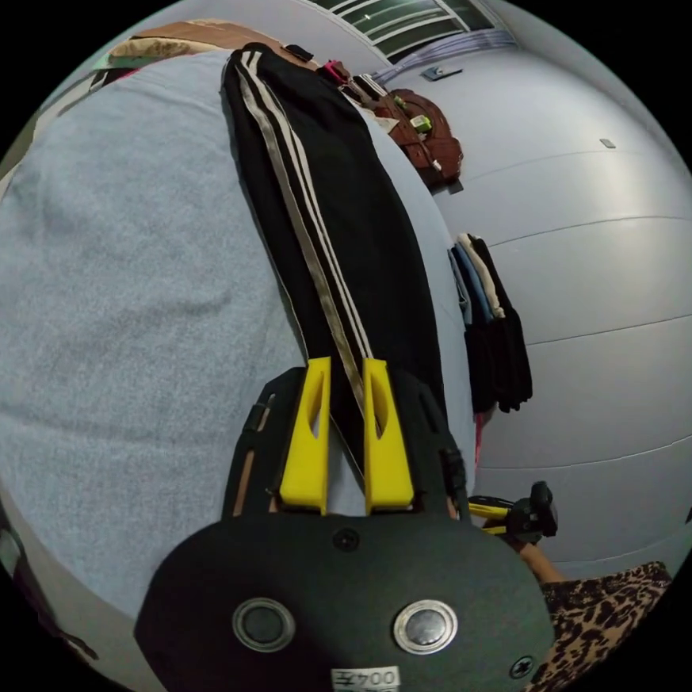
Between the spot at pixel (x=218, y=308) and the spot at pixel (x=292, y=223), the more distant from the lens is the spot at pixel (x=292, y=223).
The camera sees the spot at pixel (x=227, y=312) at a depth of 13 cm.
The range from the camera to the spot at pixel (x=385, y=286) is 27 cm.
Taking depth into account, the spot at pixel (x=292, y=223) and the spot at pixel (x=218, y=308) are 9 cm apart.
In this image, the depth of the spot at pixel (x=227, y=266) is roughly 14 cm.
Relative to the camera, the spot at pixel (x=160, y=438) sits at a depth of 9 cm.
